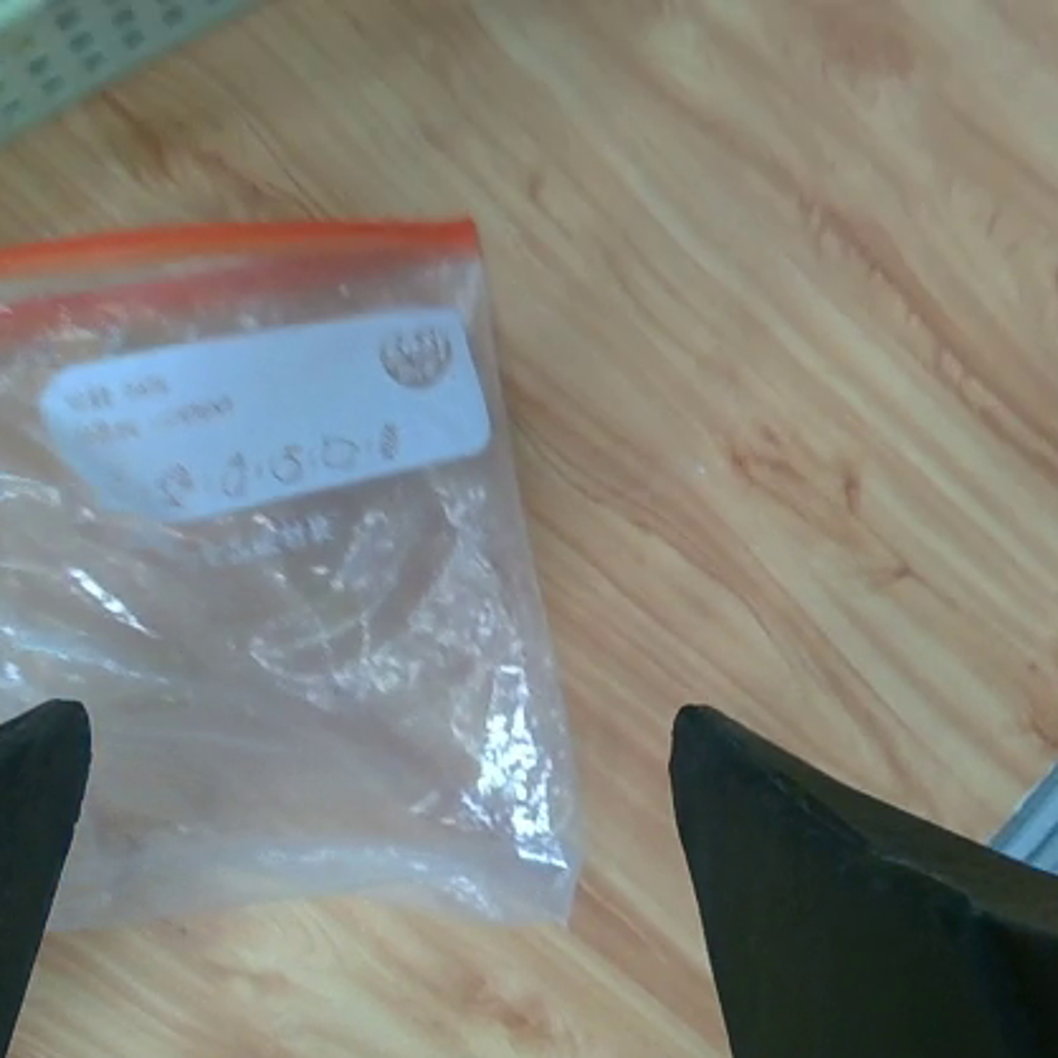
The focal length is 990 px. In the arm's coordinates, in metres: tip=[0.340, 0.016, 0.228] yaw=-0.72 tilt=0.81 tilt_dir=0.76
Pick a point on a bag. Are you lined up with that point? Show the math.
Bag: pixel (180, 482)
Going straight down, the gripper lands at: (345, 621)
Error right in the picture ≈ -0.050 m
Error up in the picture ≈ 0.047 m
Picture right, in the arm's axes = (cos(yaw), sin(yaw)) = (cos(-0.72), sin(-0.72)) = (0.752, -0.659)
Picture up, in the arm's axes = (-sin(yaw), cos(yaw)) = (0.659, 0.752)
Move = error right · picture right + error up · picture up = -0.050 · (0.752, -0.659) + 0.047 · (0.659, 0.752) = (-0.007, 0.068) m
Target = tip + move = (0.340, 0.016) + (-0.007, 0.068) = (0.333, 0.084) m
Distance to move = √((-0.007)² + 0.068²) = 0.068 m
Lined up (within 0.02 m)? 0.068 ≥ 0.02, so no
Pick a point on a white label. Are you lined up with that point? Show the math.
White label: pixel (213, 429)
Going straight down, the gripper lands at: (345, 621)
Error right in the picture ≈ -0.041 m
Error up in the picture ≈ 0.063 m
Picture right, in the arm's axes = (cos(yaw), sin(yaw)) = (cos(-0.72), sin(-0.72)) = (0.752, -0.659)
Picture up, in the arm's axes = (-sin(yaw), cos(yaw)) = (0.659, 0.752)
Move = error right · picture right + error up · picture up = -0.041 · (0.752, -0.659) + 0.063 · (0.659, 0.752) = (0.011, 0.074) m
Target = tip + move = (0.340, 0.016) + (0.011, 0.074) = (0.351, 0.090) m
Distance to move = √(0.011² + 0.074²) = 0.075 m
Lined up (within 0.02 m)? 0.075 ≥ 0.02, so no
